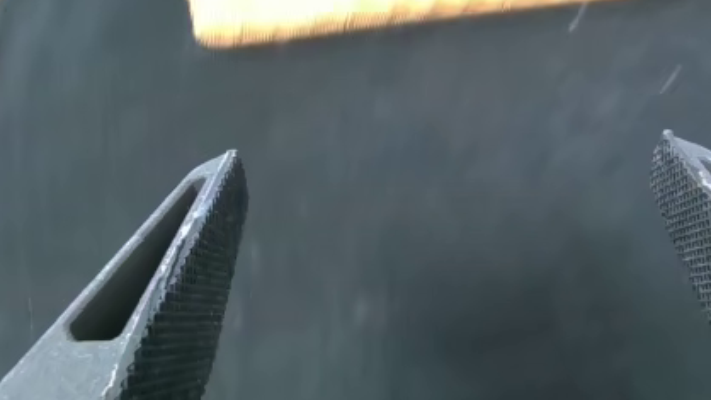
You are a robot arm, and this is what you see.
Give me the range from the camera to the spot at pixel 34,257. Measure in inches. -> 13.3
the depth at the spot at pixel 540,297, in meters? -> 0.291
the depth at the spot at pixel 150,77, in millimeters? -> 426
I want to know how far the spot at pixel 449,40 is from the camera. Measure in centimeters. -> 42.5
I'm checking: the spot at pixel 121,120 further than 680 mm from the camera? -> nope
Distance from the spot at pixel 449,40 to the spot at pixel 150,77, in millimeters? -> 231
